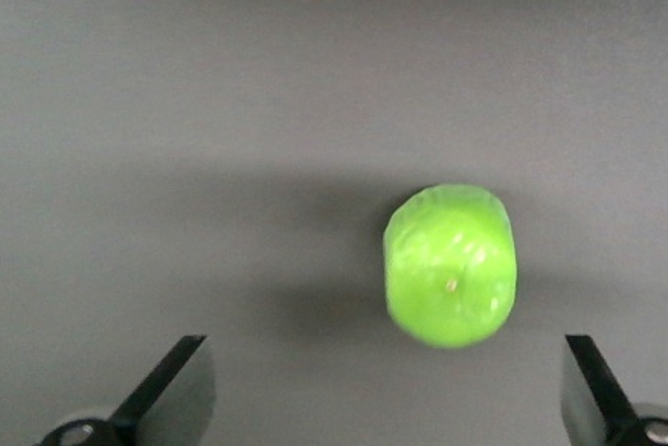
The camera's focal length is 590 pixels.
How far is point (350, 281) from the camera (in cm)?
33.2
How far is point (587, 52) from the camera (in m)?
0.313
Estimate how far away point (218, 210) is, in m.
0.330
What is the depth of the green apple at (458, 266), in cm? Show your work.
Actual size ~ 5.9 cm
Edge pixels: (385, 266), (516, 266)
Apparent size = 516 - 385 = 131 px
Depth = focal length * actual size / apparent size = 590 * 5.9 / 131 = 26.6 cm
